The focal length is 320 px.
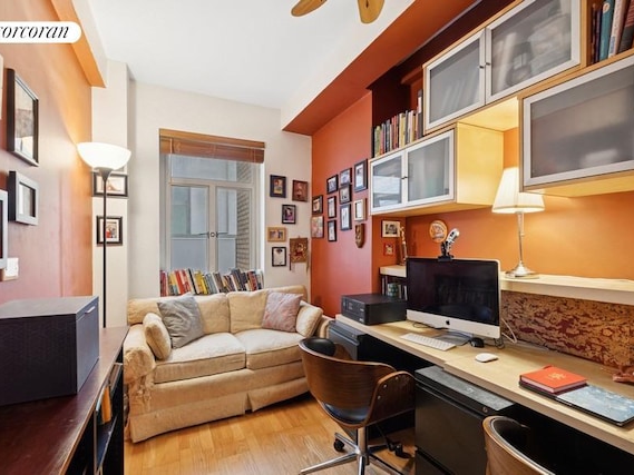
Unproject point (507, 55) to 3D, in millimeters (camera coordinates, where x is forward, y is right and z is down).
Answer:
(1513, 913, -875)

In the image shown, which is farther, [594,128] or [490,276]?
[490,276]

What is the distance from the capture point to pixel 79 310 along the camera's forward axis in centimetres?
97

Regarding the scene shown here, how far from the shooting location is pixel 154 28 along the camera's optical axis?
231 centimetres

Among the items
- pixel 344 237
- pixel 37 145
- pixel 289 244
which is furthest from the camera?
pixel 289 244

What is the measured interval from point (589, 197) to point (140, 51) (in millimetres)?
3249

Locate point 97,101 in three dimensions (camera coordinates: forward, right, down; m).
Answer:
(2.76, -1.92, -1.19)

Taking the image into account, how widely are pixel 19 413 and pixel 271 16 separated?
2.46m

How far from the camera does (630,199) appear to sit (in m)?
1.37

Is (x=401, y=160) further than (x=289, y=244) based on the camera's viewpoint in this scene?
No

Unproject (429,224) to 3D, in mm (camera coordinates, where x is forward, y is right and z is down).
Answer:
(2466, 879, -104)

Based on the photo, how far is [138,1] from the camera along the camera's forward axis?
205 centimetres

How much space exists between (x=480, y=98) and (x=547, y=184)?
0.59 meters

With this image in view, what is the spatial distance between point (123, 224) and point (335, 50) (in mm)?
2367

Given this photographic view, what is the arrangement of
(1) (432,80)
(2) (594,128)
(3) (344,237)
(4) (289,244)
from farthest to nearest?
1. (4) (289,244)
2. (3) (344,237)
3. (1) (432,80)
4. (2) (594,128)

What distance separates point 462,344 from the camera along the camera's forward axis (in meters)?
1.71

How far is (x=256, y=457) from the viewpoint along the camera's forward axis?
197 cm

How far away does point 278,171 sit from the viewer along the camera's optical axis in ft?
12.0

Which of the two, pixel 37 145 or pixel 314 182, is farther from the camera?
pixel 314 182

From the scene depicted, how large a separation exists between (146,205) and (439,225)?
2.68 meters

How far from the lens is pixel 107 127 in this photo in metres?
2.80

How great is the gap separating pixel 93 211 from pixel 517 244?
10.7 ft

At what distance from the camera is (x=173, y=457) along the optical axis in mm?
1972
